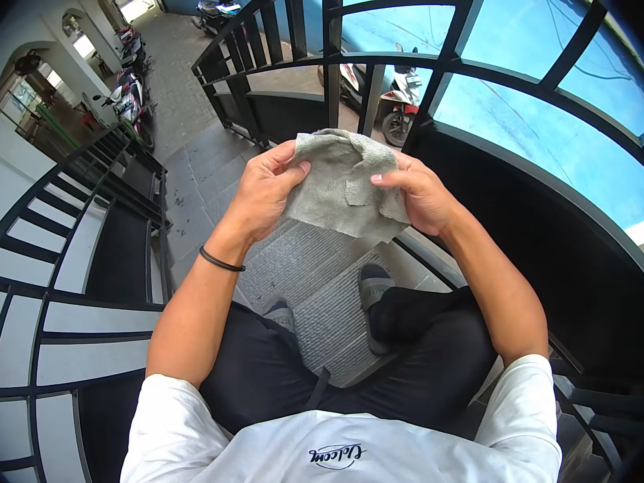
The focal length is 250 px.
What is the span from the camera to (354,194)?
11.88 inches

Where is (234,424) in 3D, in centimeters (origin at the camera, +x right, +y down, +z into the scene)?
(-13.3, 28.5, 29.2)

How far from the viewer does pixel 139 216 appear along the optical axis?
1079 mm

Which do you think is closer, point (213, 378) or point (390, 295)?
point (213, 378)

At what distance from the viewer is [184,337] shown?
238mm

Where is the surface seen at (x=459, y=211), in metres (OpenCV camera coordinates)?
(0.160, -0.036, 0.255)

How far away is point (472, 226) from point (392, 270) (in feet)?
1.859

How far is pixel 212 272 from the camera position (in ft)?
0.832

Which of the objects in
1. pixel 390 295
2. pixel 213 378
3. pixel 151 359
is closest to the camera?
pixel 151 359

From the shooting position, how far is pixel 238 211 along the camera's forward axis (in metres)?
0.250

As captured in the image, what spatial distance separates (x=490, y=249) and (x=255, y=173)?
28.5 centimetres

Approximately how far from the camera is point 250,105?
1.082m

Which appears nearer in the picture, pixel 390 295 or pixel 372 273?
pixel 390 295

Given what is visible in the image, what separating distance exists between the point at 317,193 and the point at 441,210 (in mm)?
146

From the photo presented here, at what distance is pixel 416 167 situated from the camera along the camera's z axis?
0.271 metres

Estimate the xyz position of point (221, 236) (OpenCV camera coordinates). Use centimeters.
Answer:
(-10.8, -0.6, 25.3)

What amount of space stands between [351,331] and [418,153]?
1.889 feet

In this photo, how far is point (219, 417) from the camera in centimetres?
28.7

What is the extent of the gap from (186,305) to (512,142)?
108.55 inches

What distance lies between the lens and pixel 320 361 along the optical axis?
0.729 metres

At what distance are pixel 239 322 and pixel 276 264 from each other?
639mm

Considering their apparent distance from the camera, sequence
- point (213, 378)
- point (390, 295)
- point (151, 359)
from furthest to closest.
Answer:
point (390, 295), point (213, 378), point (151, 359)
